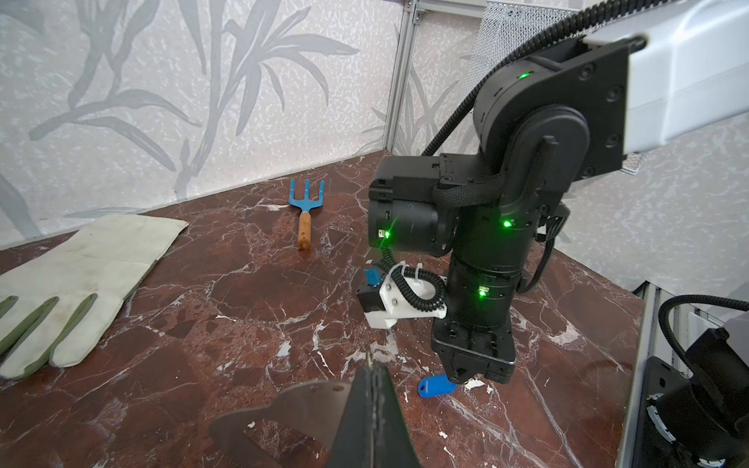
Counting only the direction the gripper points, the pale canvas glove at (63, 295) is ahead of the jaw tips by 19.2 cm.
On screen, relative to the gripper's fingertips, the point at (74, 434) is lower.
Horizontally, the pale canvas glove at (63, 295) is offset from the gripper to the left.
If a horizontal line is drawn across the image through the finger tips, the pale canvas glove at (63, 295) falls above it.
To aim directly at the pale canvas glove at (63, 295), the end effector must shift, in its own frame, down.
